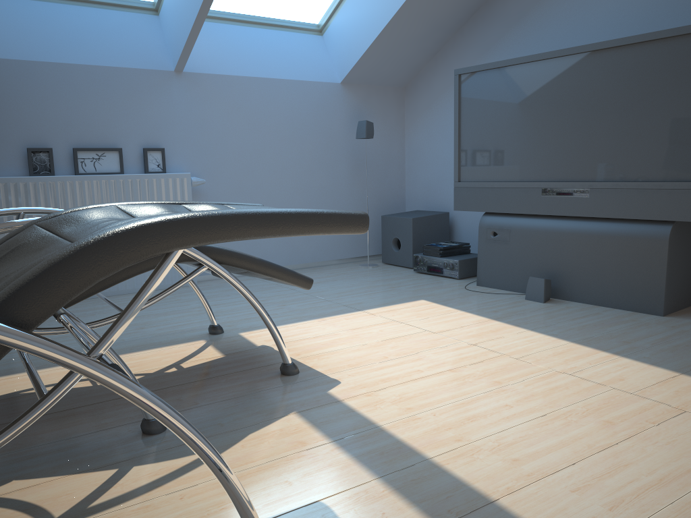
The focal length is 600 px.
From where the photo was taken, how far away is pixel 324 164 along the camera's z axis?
4932mm

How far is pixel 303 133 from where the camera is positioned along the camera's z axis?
4.79m

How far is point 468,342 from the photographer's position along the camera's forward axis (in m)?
2.72

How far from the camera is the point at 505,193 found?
3824 mm

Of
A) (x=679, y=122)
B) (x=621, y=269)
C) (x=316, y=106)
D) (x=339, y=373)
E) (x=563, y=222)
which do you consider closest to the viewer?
(x=339, y=373)

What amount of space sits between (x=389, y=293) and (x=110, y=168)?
202 centimetres

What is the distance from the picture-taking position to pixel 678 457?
5.29ft

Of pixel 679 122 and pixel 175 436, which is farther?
pixel 679 122

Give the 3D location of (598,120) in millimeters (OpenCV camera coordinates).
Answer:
(1398, -767, 3310)

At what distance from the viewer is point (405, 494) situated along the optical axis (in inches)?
57.6

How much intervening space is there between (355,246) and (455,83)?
171 centimetres

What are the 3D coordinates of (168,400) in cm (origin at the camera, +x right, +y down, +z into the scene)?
(-62, 50, 211)

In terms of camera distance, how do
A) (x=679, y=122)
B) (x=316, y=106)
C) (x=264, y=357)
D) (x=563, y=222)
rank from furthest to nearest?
(x=316, y=106)
(x=563, y=222)
(x=679, y=122)
(x=264, y=357)

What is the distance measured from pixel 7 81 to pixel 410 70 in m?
3.02

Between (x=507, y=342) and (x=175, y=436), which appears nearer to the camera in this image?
(x=175, y=436)

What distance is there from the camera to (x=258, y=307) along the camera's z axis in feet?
7.36

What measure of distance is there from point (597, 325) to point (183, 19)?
10.3 ft

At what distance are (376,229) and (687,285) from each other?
2.62 m

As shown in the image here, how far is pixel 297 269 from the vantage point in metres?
4.88

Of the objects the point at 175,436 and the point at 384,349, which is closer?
the point at 175,436

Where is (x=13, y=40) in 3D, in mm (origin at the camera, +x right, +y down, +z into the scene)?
(-2040, -1340, 3673)

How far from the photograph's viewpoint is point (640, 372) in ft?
7.47

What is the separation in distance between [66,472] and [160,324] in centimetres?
160
